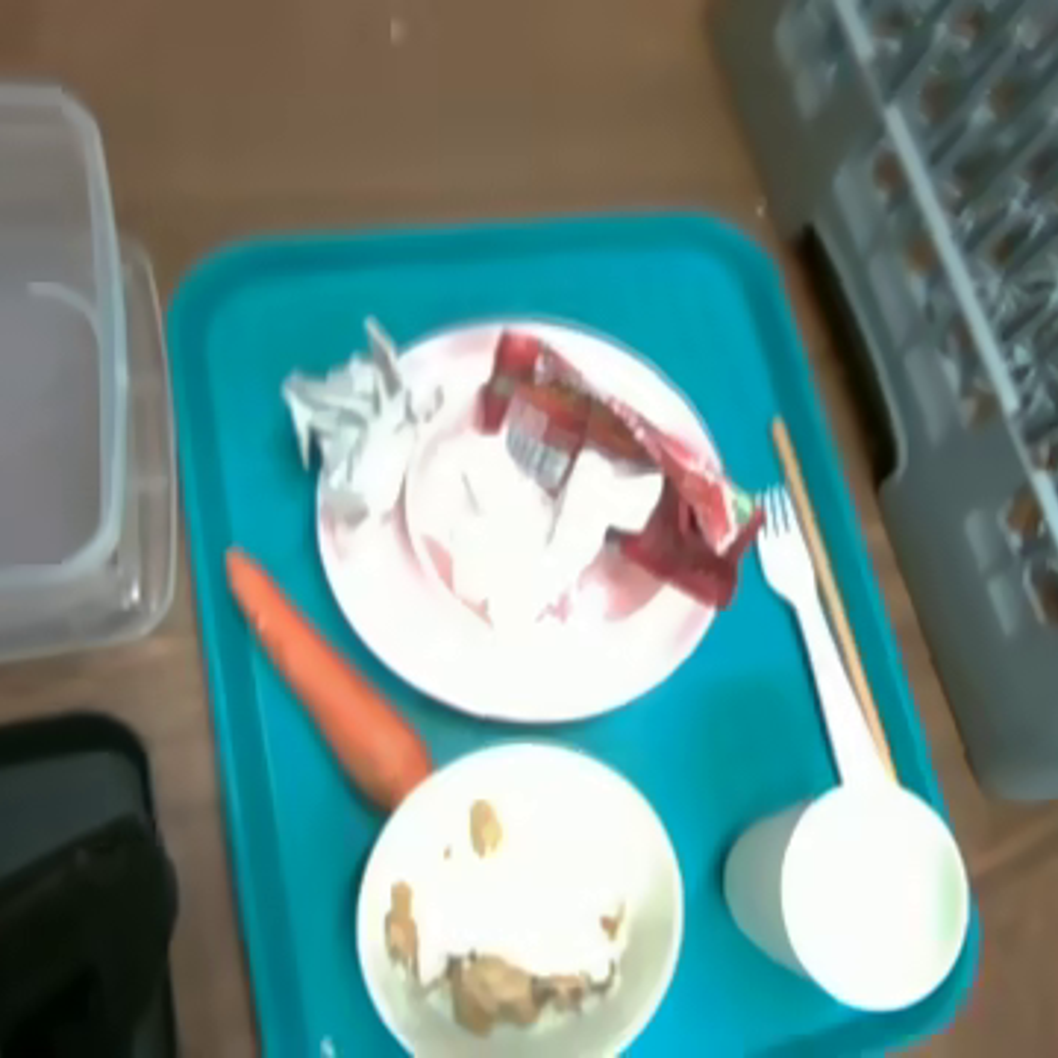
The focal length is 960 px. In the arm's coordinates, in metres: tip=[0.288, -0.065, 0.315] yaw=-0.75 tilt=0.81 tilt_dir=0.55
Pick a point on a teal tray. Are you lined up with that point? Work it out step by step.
Teal tray: at (656, 277)
Going straight down, the gripper lands at: (410, 848)
Error right in the picture ≈ 0.105 m
Error up in the picture ≈ 0.286 m
Picture right, in the arm's axes = (cos(yaw), sin(yaw)) = (cos(-0.75), sin(-0.75)) = (0.732, -0.682)
Picture up, in the arm's axes = (-sin(yaw), cos(yaw)) = (0.682, 0.732)
Move = error right * picture right + error up * picture up = 0.105 * (0.732, -0.682) + 0.286 * (0.682, 0.732) = (0.272, 0.138) m
Goal = tip + move = (0.288, -0.065) + (0.272, 0.138) = (0.560, 0.073) m
Length of the move = sqrt(0.272^2 + 0.138^2) = 0.305 m
Lined up (within 0.02 m)? 0.305 >= 0.02, so no
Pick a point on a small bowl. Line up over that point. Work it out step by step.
Small bowl: at (589, 809)
Going straight down, the gripper lands at: (410, 848)
Error right in the picture ≈ 0.068 m
Error up in the picture ≈ 0.016 m
Picture right, in the arm's axes = (cos(yaw), sin(yaw)) = (cos(-0.75), sin(-0.75)) = (0.732, -0.682)
Picture up, in the arm's axes = (-sin(yaw), cos(yaw)) = (0.682, 0.732)
Move = error right * picture right + error up * picture up = 0.068 * (0.732, -0.682) + 0.016 * (0.682, 0.732) = (0.061, -0.035) m
Goal = tip + move = (0.288, -0.065) + (0.061, -0.035) = (0.349, -0.100) m
Length of the move = sqrt(0.061^2 + (-0.035)^2) = 0.070 m
Lined up to begin with (within 0.02 m)? 0.070 >= 0.02, so no
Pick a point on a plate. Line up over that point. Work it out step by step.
Plate: at (589, 662)
Going straight down, the gripper lands at: (410, 848)
Error right in the picture ≈ 0.069 m
Error up in the picture ≈ 0.078 m
Picture right, in the arm's axes = (cos(yaw), sin(yaw)) = (cos(-0.75), sin(-0.75)) = (0.732, -0.682)
Picture up, in the arm's axes = (-sin(yaw), cos(yaw)) = (0.682, 0.732)
Move = error right * picture right + error up * picture up = 0.069 * (0.732, -0.682) + 0.078 * (0.682, 0.732) = (0.104, 0.010) m
Goal = tip + move = (0.288, -0.065) + (0.104, 0.010) = (0.392, -0.055) m
Length of the move = sqrt(0.104^2 + 0.010^2) = 0.104 m
Lined up to begin with (within 0.02 m)? 0.104 >= 0.02, so no
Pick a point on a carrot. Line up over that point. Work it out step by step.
Carrot: at (368, 733)
Going straight down, the gripper lands at: (410, 848)
Error right in the picture ≈ -0.020 m
Error up in the picture ≈ 0.042 m
Picture right, in the arm's axes = (cos(yaw), sin(yaw)) = (cos(-0.75), sin(-0.75)) = (0.732, -0.682)
Picture up, in the arm's axes = (-sin(yaw), cos(yaw)) = (0.682, 0.732)
Move = error right * picture right + error up * picture up = -0.020 * (0.732, -0.682) + 0.042 * (0.682, 0.732) = (0.014, 0.044) m
Goal = tip + move = (0.288, -0.065) + (0.014, 0.044) = (0.302, -0.021) m
Length of the move = sqrt(0.014^2 + 0.044^2) = 0.046 m
Lined up to begin with (within 0.02 m)? 0.046 >= 0.02, so no
